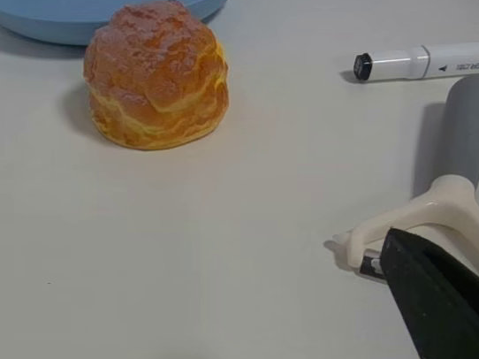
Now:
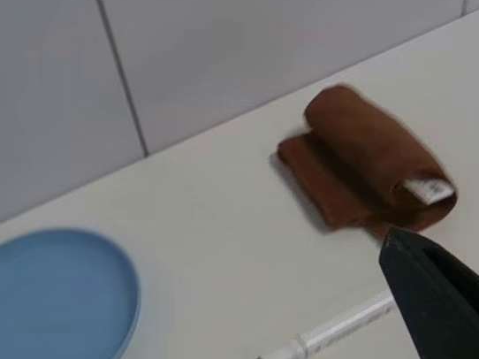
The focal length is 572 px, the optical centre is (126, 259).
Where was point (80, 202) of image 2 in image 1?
out of view
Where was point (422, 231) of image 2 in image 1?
out of view
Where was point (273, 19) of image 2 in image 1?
out of view
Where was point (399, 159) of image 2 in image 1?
out of view
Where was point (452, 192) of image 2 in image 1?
out of view
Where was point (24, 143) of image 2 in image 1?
out of view
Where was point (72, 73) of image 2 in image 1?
out of view
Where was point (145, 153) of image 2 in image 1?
out of view
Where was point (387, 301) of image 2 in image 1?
out of view
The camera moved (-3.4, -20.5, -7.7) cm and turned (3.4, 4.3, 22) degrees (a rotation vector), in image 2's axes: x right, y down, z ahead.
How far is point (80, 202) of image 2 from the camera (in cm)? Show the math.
Same point in image 1: out of view, so can't triangulate
Depth ≈ 61.0 cm
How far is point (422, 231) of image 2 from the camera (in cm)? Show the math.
Same point in image 1: out of view, so can't triangulate
Depth ≈ 45.8 cm
